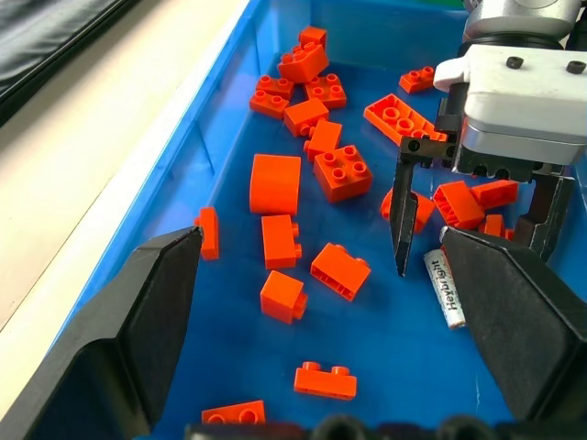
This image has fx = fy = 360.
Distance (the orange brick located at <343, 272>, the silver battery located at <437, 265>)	0.05 meters
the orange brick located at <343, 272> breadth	0.03 meters
